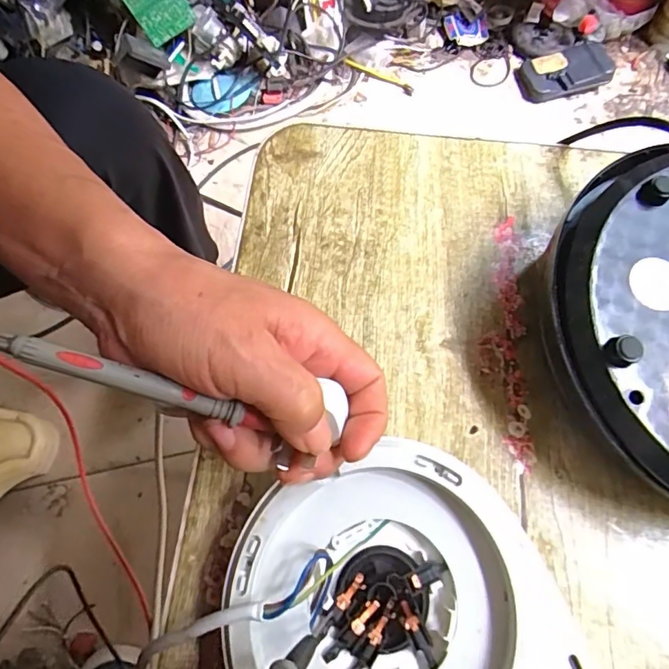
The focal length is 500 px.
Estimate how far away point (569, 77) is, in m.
0.977
